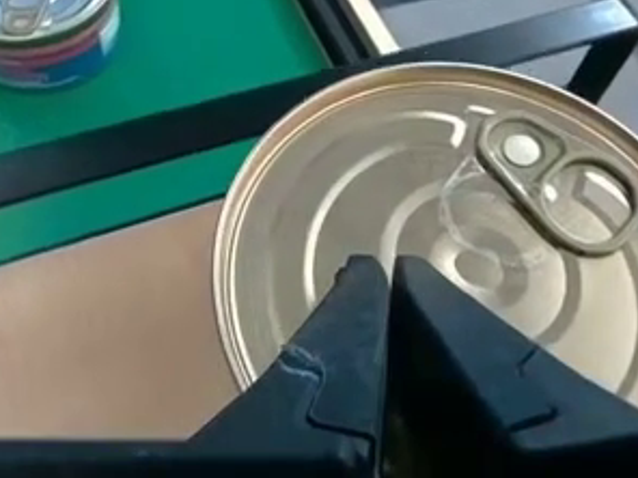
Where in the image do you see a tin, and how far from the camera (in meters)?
[555,302], 0.123 meters

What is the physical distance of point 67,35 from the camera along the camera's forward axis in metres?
0.326

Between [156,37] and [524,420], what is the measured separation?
14.06 inches

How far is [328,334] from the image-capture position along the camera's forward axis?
79 millimetres

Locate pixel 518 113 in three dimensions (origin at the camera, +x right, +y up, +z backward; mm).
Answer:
(39, 25, -134)

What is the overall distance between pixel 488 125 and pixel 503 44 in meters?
0.031

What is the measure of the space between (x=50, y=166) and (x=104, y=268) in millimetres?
31

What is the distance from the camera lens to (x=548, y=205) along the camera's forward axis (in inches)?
4.99

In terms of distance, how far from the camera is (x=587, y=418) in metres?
0.062

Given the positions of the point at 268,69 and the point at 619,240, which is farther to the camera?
the point at 268,69

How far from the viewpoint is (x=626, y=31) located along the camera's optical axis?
16.0 cm

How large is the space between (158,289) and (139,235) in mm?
14

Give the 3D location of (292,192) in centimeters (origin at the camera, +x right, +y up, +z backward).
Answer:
(-0.5, 0.9, -12.8)

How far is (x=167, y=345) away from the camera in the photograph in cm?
14.6

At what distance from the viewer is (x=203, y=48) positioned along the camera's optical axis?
378 millimetres

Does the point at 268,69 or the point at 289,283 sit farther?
the point at 268,69

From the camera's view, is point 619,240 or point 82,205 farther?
point 82,205

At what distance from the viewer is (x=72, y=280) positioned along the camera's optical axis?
5.92 inches
